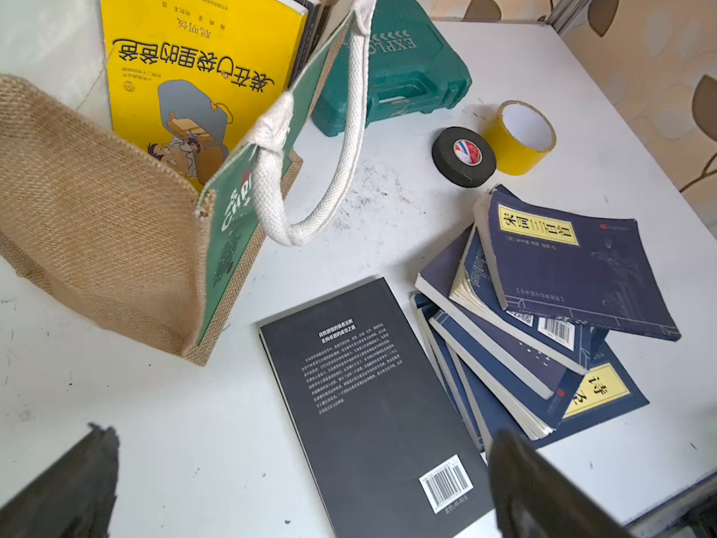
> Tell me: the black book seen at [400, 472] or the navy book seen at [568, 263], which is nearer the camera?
the black book
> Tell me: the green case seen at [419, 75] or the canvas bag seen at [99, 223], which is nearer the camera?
the canvas bag
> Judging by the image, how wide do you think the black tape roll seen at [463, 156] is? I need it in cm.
8.5 cm
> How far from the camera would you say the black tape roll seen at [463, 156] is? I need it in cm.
50.6 cm
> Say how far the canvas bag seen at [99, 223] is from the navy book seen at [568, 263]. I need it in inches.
16.8 in
